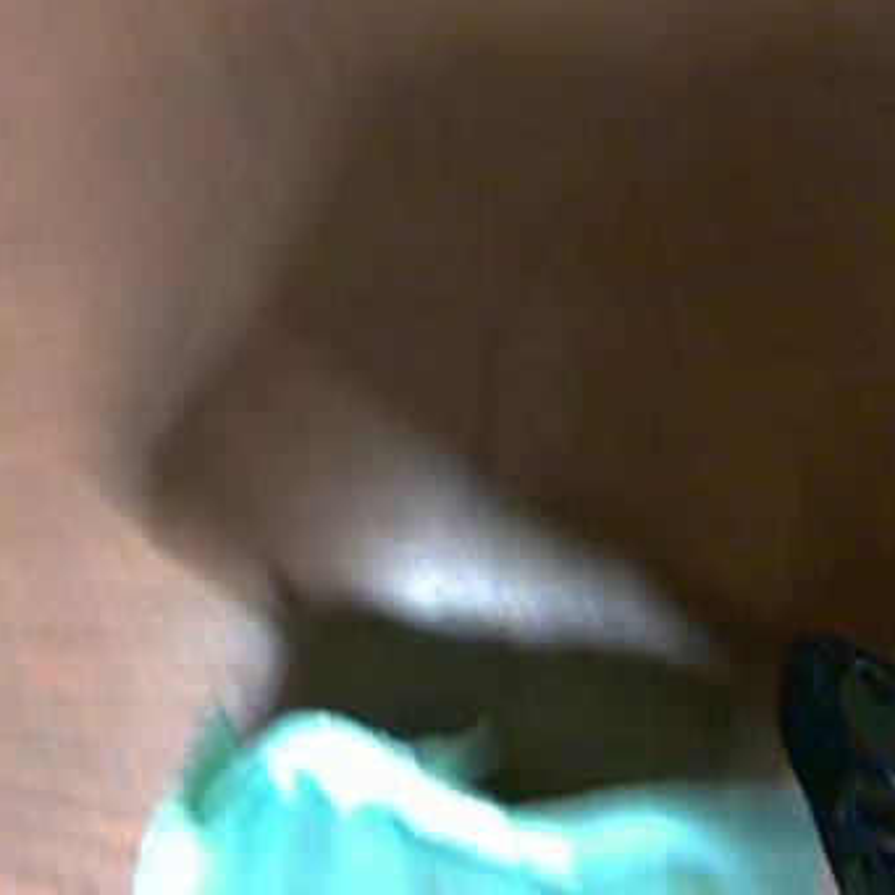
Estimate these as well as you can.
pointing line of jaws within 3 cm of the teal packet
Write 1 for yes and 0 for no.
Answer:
1
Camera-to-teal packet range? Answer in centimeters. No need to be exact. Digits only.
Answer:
11
